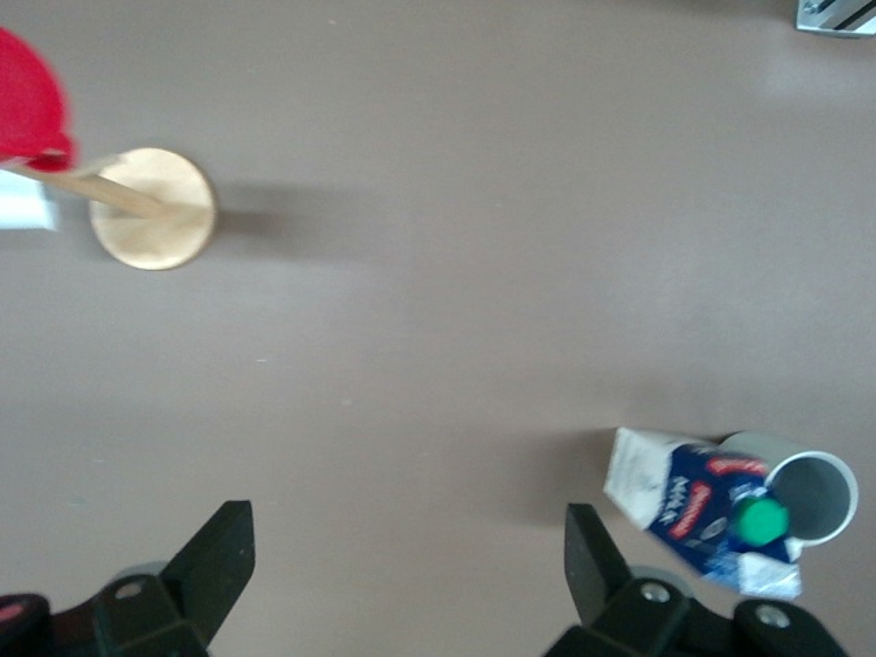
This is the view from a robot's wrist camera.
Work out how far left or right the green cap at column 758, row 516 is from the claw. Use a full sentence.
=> Compared with the fingertips, the green cap at column 758, row 516 sits off to the side by 22.8 centimetres to the right.
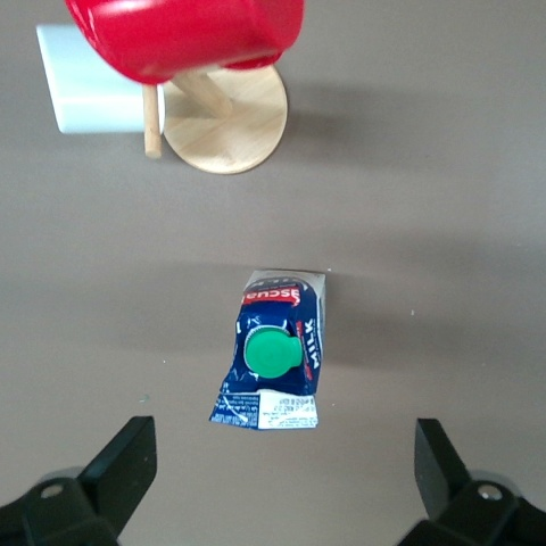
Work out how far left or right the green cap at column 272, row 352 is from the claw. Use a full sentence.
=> Compared with the fingertips, the green cap at column 272, row 352 sits off to the side by 1.5 centimetres to the left.
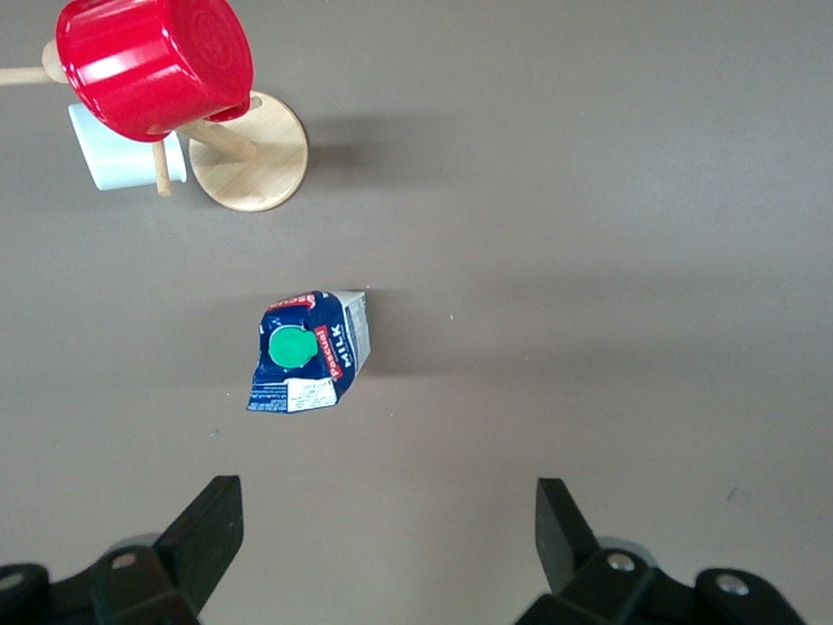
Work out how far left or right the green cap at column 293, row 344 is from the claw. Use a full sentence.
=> Compared with the fingertips, the green cap at column 293, row 344 sits off to the side by 8.6 centimetres to the left.
